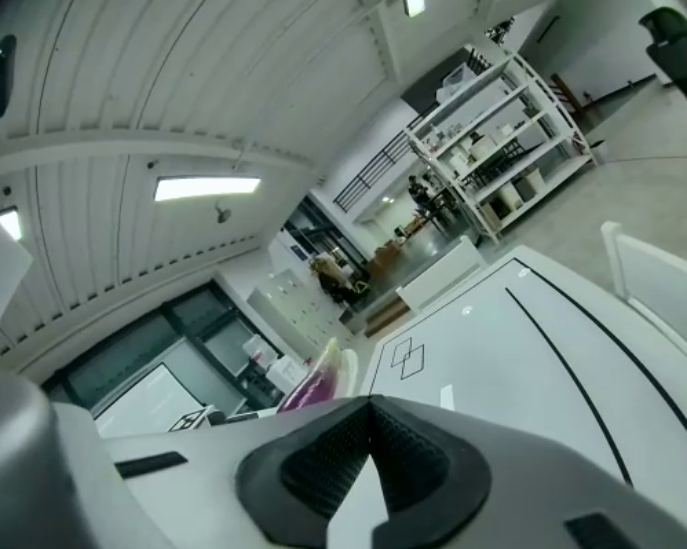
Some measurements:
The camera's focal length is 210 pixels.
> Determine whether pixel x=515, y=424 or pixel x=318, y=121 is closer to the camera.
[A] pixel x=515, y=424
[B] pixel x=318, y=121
A
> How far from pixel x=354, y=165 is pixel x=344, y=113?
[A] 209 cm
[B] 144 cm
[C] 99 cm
A
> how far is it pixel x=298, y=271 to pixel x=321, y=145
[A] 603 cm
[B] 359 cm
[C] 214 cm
C
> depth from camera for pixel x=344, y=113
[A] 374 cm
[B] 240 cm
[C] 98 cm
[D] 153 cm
B
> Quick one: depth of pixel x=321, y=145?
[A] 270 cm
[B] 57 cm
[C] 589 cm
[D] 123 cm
A
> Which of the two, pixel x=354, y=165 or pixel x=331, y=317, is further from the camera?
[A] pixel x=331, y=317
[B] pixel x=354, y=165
B
